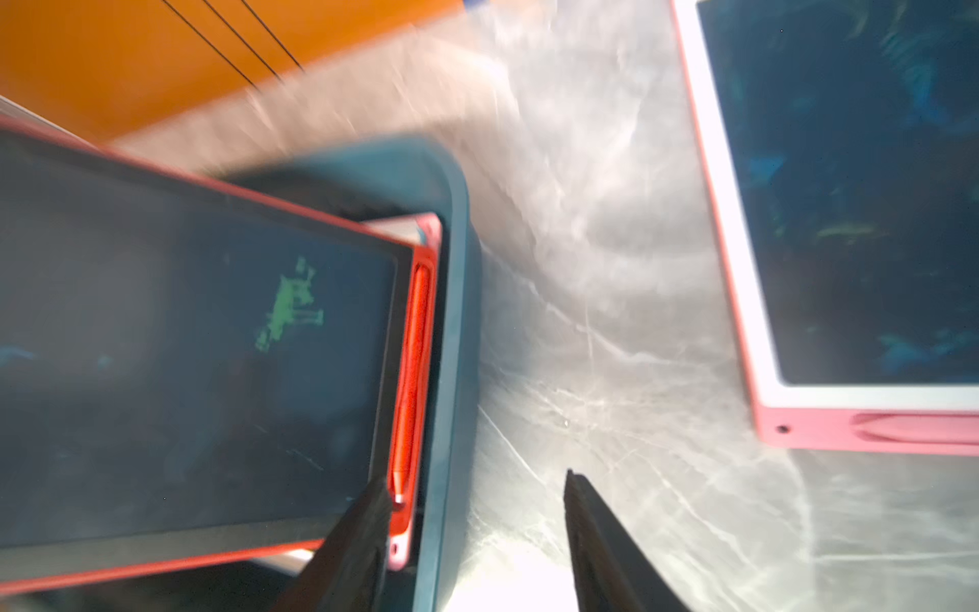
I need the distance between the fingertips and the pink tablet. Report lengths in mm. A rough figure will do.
260mm
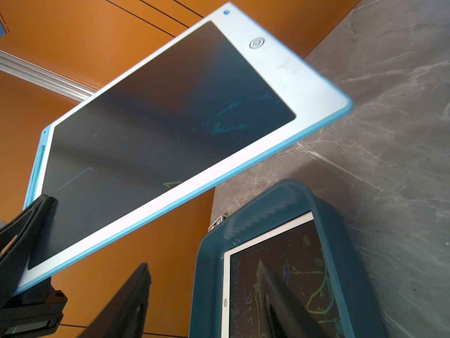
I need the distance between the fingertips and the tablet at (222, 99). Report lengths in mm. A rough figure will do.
114mm
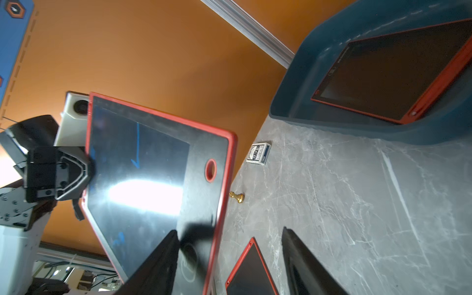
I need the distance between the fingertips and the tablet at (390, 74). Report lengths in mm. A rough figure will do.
355mm
